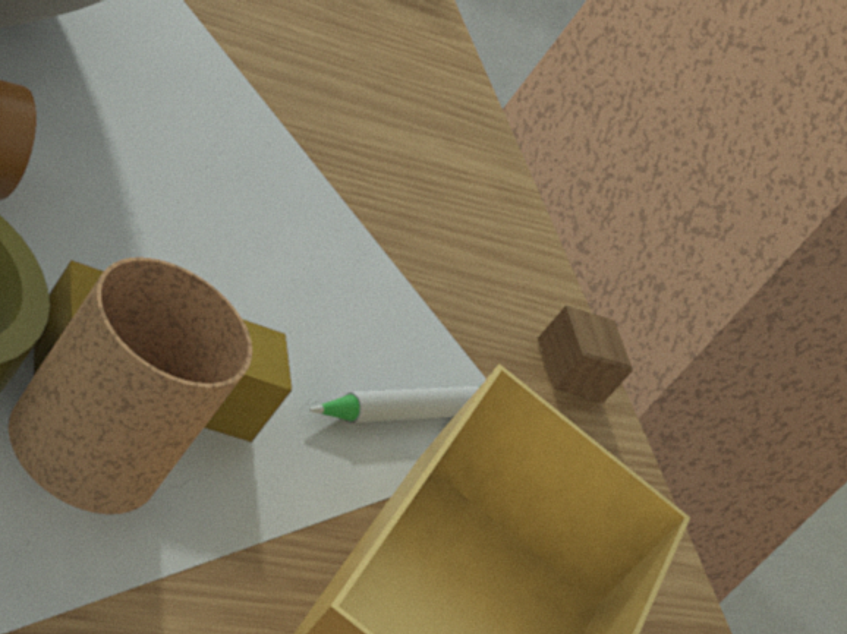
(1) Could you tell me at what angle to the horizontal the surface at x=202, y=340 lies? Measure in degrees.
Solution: 90 degrees
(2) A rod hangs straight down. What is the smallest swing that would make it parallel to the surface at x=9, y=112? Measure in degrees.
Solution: 69 degrees
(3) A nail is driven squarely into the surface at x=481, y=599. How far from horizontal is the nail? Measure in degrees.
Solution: 90 degrees
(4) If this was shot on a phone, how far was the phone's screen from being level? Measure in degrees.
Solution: 57 degrees
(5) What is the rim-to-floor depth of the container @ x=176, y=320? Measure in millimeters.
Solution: 67mm
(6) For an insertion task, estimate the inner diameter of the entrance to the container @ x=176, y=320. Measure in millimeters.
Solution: 54mm
